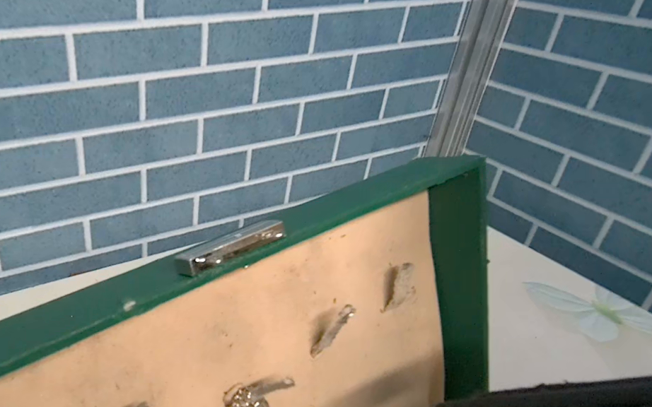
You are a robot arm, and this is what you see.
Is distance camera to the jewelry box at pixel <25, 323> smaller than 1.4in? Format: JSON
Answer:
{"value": false}
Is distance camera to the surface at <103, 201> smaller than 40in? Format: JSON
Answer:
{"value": true}
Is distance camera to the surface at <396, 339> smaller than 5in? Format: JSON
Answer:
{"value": false}
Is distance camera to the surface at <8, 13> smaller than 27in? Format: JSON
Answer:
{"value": true}
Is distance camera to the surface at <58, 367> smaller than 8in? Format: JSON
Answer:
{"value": true}
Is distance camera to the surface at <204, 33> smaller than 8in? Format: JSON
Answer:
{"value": false}
